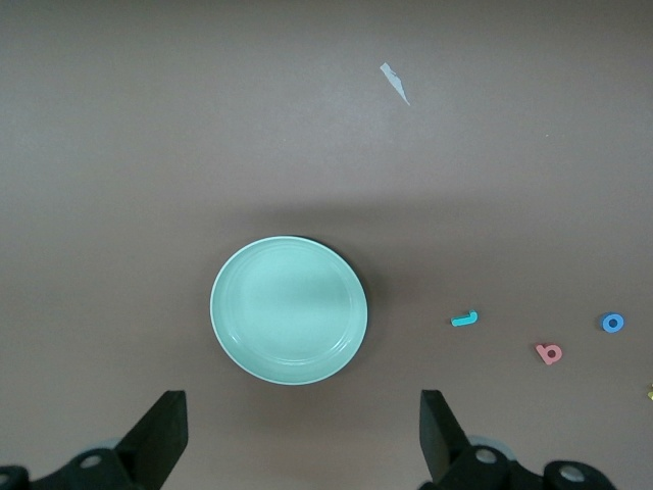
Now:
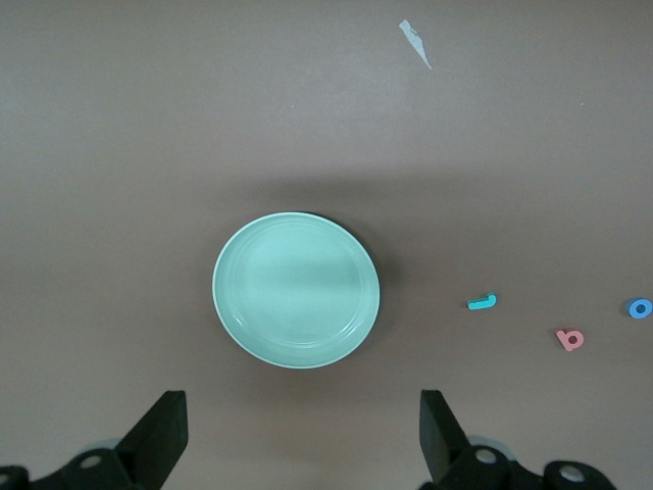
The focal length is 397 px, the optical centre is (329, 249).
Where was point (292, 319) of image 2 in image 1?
[285, 336]
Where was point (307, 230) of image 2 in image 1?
[299, 252]
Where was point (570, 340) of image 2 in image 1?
[549, 354]
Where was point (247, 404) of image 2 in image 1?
[242, 421]
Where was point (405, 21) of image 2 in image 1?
[385, 64]
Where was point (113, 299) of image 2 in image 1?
[116, 320]
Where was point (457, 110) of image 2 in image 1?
[435, 142]
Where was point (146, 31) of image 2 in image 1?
[152, 73]
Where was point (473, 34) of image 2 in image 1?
[447, 74]
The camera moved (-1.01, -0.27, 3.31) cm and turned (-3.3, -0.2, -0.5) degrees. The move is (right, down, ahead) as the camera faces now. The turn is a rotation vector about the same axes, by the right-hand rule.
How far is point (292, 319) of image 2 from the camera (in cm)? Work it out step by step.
In image 1: (285, 336)
Lens distortion: small
Without the rotation = (285, 336) rotated by (3.3, 0.2, 0.5) degrees = (286, 312)
Parallax in y = 312 - 319 = -7 px, too small to triangulate
Estimated depth ≈ 49.8 cm
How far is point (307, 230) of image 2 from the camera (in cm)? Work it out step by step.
In image 1: (299, 252)
Lens distortion: small
Without the rotation = (299, 252) rotated by (3.3, 0.2, 0.5) degrees = (300, 229)
Parallax in x = 300 - 307 = -7 px, too small to triangulate
Estimated depth ≈ 46.4 cm
